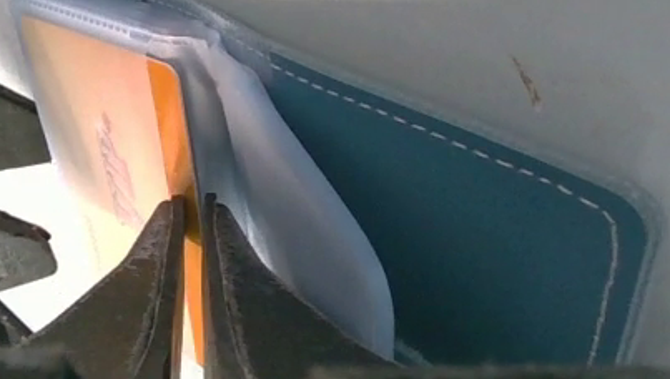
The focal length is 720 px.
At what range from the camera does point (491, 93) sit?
99mm

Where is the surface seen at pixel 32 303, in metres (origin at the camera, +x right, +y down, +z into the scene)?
(-0.158, 0.061, 0.359)

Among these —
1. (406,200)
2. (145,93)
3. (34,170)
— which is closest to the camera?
(406,200)

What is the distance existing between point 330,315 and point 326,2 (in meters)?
0.052

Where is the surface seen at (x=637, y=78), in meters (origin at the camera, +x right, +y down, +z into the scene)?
(0.032, -0.012, 0.085)

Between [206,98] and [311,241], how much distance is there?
32mm

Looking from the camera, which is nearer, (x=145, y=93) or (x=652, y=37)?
(x=652, y=37)

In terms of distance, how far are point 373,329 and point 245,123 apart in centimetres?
4.0

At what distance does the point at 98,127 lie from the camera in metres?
0.157

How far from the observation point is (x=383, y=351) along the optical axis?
12.0cm

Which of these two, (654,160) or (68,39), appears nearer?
(654,160)

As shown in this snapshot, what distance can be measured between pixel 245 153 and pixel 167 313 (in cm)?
4.4

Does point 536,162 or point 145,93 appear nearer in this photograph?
point 536,162

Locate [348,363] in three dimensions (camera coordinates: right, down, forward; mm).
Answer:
(1, 18, 77)

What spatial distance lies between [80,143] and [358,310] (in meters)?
0.087

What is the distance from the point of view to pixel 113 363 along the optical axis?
0.069 metres

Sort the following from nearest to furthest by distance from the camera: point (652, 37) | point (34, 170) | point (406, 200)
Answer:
point (652, 37) → point (406, 200) → point (34, 170)

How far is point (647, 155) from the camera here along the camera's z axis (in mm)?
89

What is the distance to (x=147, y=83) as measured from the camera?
0.443 feet

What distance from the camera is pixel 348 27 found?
110 millimetres

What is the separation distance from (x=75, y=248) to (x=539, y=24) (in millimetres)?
212

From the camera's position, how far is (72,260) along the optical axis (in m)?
0.271

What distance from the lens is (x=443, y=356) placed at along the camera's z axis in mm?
127
